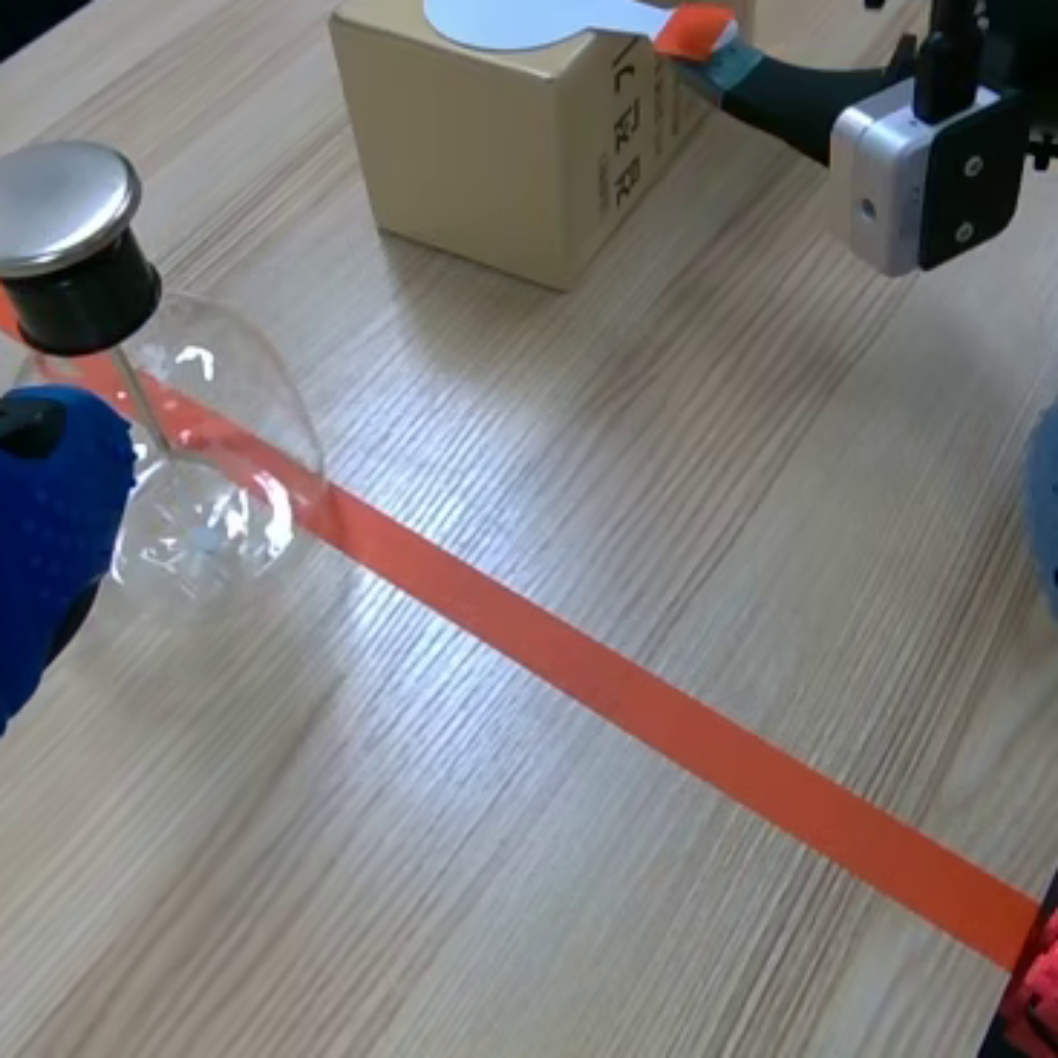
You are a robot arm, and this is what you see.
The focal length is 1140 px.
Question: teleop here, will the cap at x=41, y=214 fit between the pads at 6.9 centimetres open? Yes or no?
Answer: yes

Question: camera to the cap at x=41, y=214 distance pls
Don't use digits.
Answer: twenty-eight centimetres

